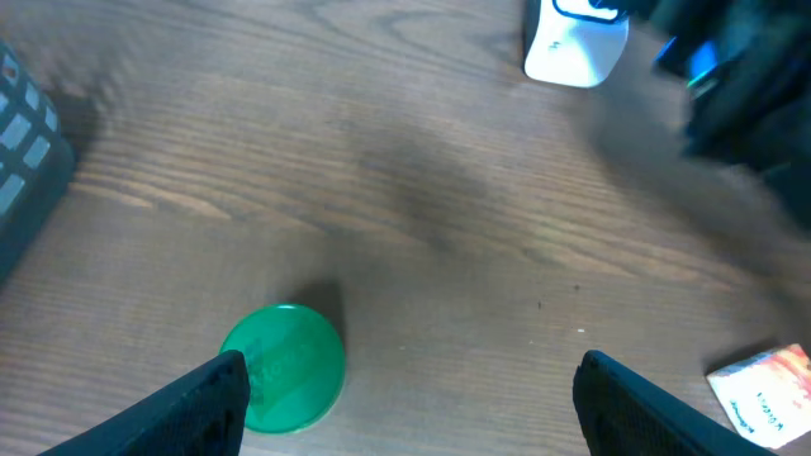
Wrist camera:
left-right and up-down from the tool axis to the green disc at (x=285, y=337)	2.5 inches to the left; 2.8 inches down
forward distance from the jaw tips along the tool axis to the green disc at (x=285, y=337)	3.7 inches
